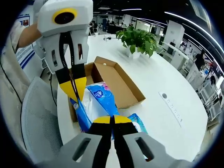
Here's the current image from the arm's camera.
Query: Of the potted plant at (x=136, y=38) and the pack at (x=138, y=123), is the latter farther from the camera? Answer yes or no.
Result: no
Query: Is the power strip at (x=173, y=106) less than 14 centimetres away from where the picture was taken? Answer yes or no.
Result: no
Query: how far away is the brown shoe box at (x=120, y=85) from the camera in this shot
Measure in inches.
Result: 14.0 inches, roughly.
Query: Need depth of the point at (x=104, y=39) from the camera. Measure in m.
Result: That's 1.029 metres.
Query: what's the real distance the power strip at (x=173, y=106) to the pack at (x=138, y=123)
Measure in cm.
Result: Around 28.9 centimetres, point to point.
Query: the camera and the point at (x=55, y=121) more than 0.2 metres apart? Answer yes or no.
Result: yes
